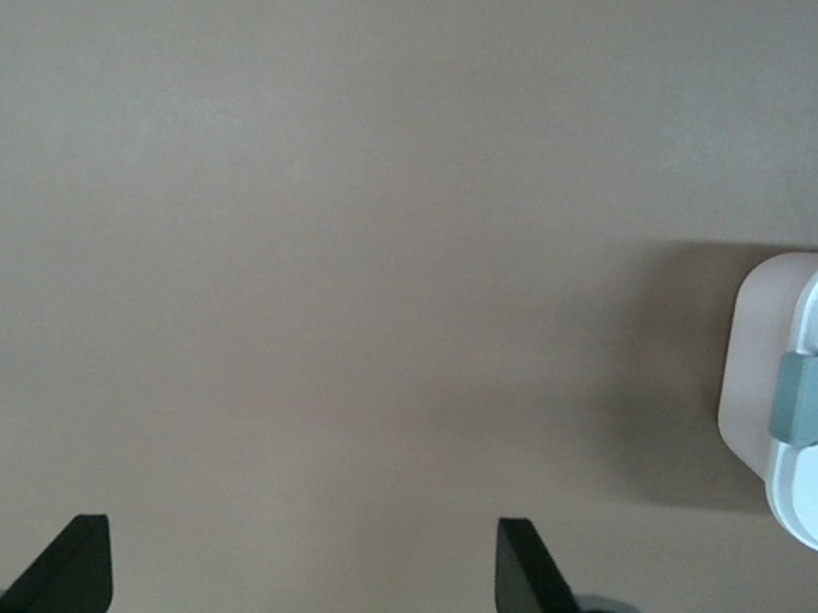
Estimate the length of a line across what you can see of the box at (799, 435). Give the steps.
True span: about 21.7 cm
Opposite edges: (799, 254), (799, 539)
Apparent span = 539 - 254 = 285 px
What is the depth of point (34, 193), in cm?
62.4
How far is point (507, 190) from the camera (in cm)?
59.8
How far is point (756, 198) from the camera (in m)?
0.586
